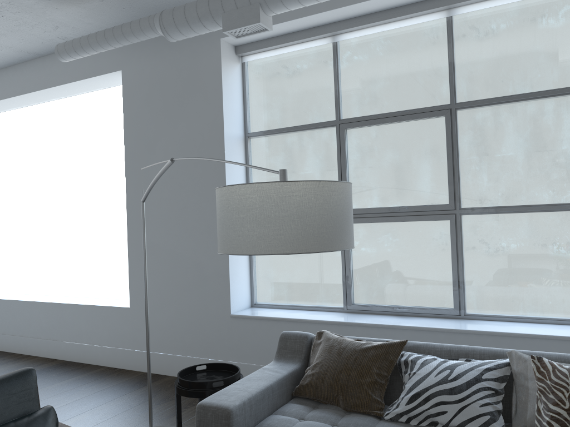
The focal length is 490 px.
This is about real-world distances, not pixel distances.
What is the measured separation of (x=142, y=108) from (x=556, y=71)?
63.3 feet

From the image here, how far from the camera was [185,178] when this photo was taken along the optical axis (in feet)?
14.4

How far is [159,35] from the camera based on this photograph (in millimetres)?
3741

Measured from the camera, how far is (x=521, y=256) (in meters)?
18.9

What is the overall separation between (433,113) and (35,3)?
332 centimetres

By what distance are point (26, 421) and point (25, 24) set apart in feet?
12.1

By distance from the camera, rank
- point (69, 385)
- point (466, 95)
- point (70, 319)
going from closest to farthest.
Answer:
1. point (69, 385)
2. point (70, 319)
3. point (466, 95)

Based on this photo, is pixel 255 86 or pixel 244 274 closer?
pixel 244 274

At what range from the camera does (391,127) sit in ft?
61.4

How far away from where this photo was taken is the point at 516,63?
1904 cm

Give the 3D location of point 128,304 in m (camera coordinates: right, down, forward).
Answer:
(-1.54, 0.90, 4.87)

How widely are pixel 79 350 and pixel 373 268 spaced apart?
1371 cm

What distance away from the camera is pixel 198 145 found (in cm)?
431

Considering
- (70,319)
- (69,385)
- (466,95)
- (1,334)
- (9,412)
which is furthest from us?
(466,95)

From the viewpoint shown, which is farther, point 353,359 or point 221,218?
point 353,359

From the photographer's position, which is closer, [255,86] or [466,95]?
[255,86]

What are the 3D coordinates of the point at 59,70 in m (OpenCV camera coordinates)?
(-2.36, -1.50, 5.17)

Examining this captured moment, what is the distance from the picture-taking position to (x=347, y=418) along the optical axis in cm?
235

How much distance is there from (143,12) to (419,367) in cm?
367

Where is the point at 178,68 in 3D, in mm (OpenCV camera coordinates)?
(-947, -1301, 4411)

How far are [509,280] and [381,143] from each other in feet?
23.1

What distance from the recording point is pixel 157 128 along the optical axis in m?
4.54

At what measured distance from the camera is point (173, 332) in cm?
445
